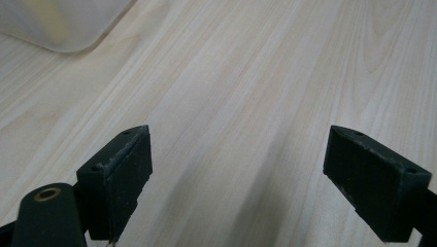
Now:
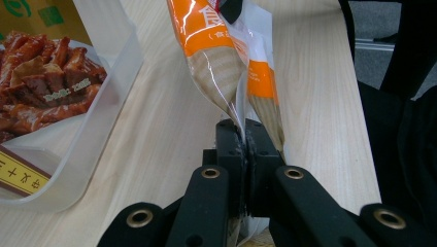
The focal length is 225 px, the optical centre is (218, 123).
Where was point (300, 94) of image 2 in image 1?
[389, 13]
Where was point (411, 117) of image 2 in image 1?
out of view
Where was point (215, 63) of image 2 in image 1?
out of view
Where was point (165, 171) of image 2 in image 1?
[197, 49]
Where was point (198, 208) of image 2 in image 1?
on the gripper
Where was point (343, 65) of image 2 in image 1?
out of view
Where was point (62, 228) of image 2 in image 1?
[63, 74]
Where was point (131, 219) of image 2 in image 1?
on the gripper
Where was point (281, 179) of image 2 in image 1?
on the gripper
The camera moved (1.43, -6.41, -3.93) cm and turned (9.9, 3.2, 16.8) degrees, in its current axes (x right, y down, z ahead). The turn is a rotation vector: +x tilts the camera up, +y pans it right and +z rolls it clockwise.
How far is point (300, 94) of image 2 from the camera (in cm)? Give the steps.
In image 1: (389, 13)
Lens distortion: small
Without the rotation = (389, 13) rotated by (-9.9, -3.2, -16.8) degrees = (329, 23)
Disparity in y = 23 − 94 = -71 px
Pixels from centre = 23 − 123 = -100 px
Depth = (focal length × move down − pixels from centre × move ahead) / disparity = (225 × (-6.41) − (-100) × (-3.93)) / (-71) = (-1442.25 − 393) / (-71) = -1835.25 / (-71) = 25.8 cm
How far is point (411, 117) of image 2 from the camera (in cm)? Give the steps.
In image 1: out of view, so can't triangulate
Estimated depth ≈ 29.7 cm
